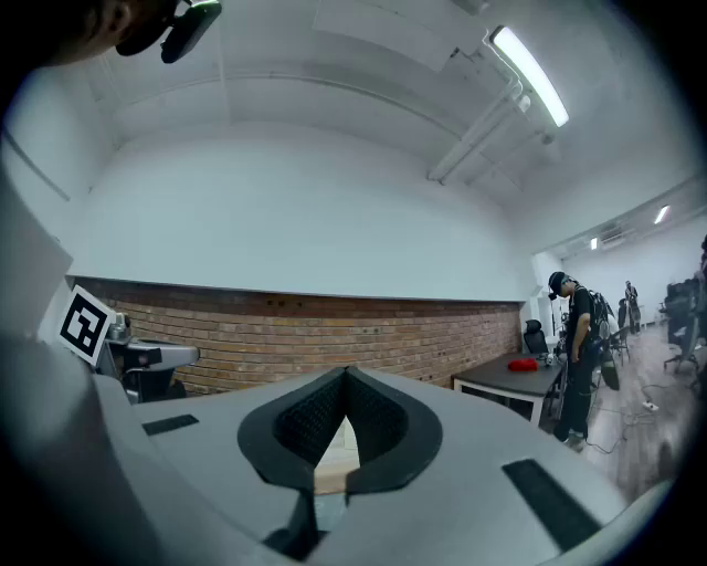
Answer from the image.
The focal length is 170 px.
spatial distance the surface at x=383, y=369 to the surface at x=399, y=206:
1319 millimetres
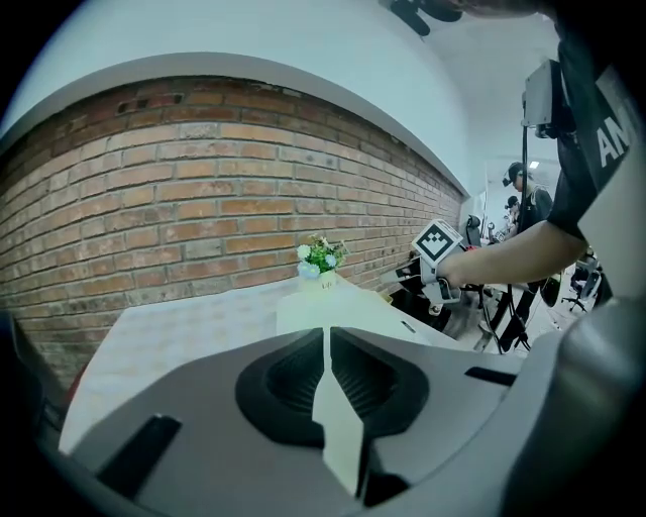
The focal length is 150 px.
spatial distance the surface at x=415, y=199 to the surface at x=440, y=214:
654 millimetres
